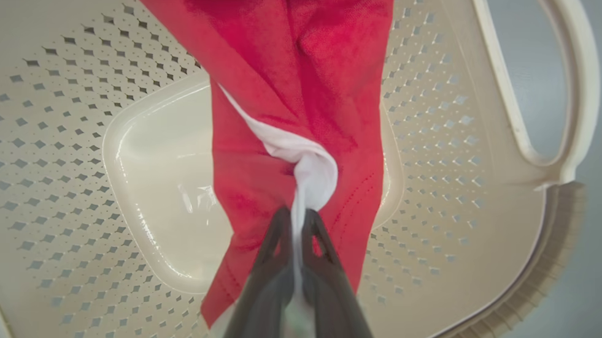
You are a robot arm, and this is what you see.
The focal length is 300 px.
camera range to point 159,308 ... 22 centimeters.
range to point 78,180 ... 21 centimeters.
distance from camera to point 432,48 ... 16 centimeters.
